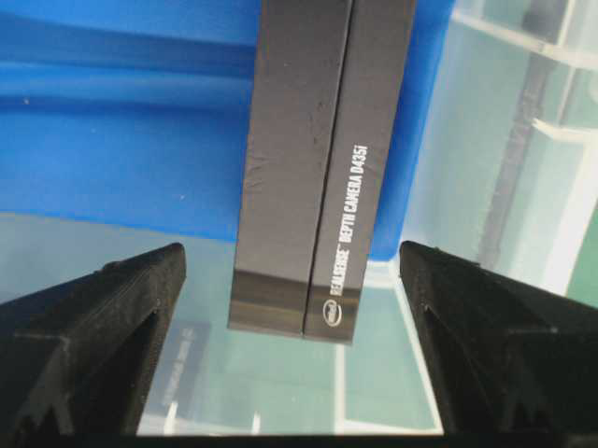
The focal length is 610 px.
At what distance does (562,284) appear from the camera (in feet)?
0.642

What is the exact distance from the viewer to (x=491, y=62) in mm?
240

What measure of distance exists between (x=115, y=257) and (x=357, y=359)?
0.150 metres

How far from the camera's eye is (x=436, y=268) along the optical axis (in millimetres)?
129

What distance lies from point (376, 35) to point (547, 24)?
5.4 centimetres

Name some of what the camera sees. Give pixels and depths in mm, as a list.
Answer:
- box (318, 168): 223 mm

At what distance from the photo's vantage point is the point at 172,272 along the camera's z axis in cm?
14.4

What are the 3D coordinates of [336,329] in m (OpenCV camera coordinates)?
(0.017, 0.039, 0.247)

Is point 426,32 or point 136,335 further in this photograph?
point 426,32

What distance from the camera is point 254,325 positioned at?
247 millimetres

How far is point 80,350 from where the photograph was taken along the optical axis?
97 millimetres

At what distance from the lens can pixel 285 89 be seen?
0.214 m

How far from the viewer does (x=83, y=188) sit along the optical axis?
322mm

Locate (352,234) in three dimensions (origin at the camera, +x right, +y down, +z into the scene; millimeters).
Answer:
(22, 1, 232)

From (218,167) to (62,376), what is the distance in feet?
0.759

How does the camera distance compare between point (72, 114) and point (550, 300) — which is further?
point (72, 114)

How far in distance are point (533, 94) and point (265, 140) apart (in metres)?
0.092

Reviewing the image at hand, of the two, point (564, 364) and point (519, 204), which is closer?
point (564, 364)
